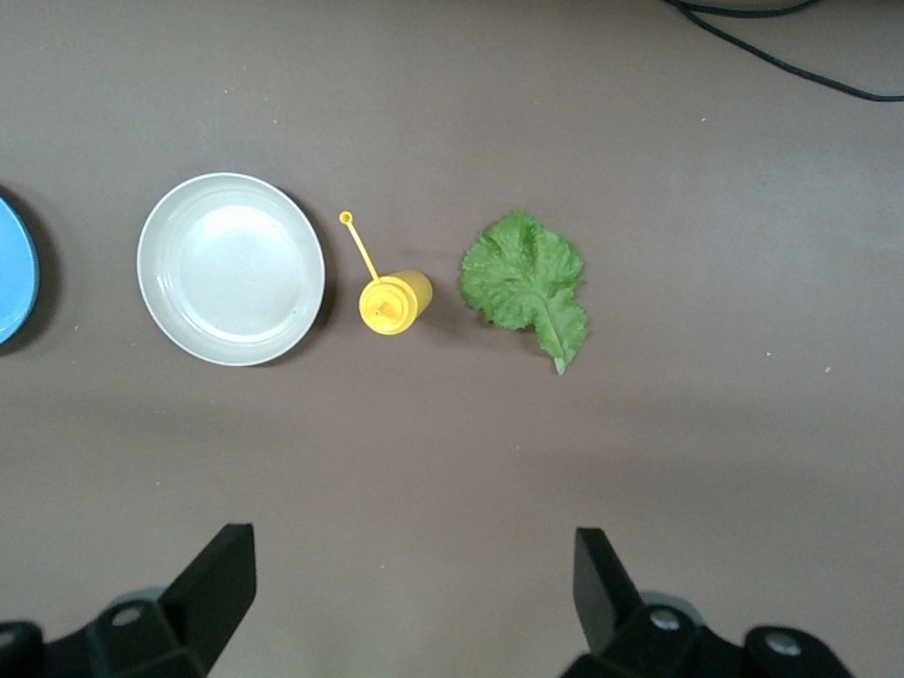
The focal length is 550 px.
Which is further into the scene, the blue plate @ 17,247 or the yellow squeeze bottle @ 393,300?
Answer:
The blue plate
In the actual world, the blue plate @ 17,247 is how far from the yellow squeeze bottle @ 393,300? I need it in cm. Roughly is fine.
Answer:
About 45 centimetres
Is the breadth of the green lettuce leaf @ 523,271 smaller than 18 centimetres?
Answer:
Yes
